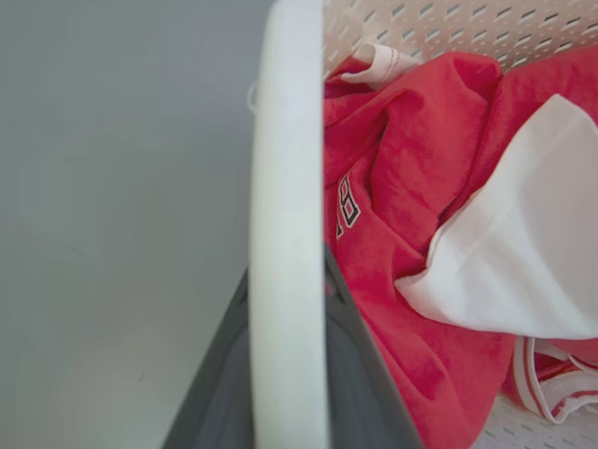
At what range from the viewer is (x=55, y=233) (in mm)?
196

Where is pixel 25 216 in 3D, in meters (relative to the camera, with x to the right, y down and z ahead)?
(-0.152, -0.005, 0.193)

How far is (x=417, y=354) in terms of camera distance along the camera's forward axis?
0.143 m

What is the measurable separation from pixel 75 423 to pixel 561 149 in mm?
274

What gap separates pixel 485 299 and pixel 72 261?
209mm

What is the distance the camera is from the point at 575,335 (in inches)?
5.97

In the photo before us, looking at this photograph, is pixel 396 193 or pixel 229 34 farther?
pixel 229 34

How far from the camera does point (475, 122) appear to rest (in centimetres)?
15.6

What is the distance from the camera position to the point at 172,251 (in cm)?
21.3

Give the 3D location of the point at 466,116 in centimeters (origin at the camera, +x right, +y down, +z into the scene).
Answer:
(6.8, -4.4, 15.3)

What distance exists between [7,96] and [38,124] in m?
0.024

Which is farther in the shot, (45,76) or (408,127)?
(45,76)

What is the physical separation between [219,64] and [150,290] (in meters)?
0.141

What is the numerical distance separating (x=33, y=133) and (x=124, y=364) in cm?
14.1

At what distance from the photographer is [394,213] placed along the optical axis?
155 millimetres

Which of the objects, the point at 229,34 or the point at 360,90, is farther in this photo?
the point at 229,34

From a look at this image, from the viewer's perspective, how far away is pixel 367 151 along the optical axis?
16.2 cm

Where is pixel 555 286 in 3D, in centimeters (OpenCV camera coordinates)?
(10.3, 2.5, 14.9)

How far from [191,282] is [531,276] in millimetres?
171

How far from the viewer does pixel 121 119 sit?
20.7cm

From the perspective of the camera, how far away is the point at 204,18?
0.717ft
